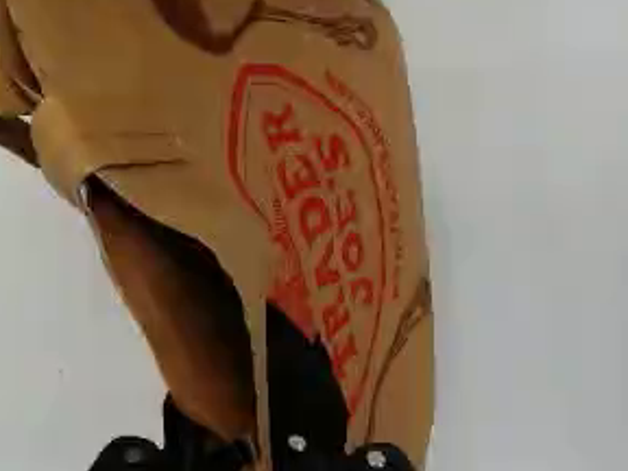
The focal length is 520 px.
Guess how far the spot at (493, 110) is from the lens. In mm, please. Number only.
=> 525
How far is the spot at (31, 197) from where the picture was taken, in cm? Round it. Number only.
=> 50
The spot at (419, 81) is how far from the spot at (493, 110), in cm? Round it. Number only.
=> 8
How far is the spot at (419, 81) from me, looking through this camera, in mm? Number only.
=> 523
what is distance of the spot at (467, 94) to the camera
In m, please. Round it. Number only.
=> 0.52
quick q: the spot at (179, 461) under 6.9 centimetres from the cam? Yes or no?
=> no
